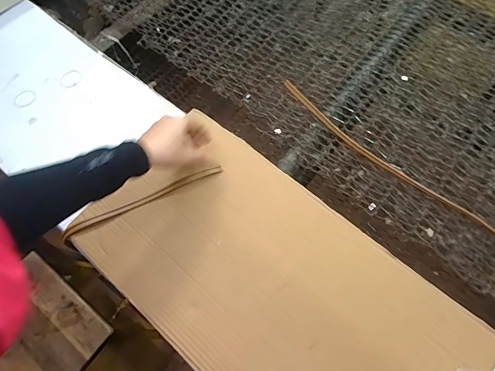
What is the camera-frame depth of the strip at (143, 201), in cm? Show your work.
Edges: (62, 235), (220, 165)
Real size across the line of sight: about 26.7 cm
Size in pixels = sqrt((220 - 62)^2 + (235 - 165)^2) = 173 px
Focal length: about 360 px
Distance = focal length * real size / size in pixels = 360 * 26.7 / 173 = 55.6 cm
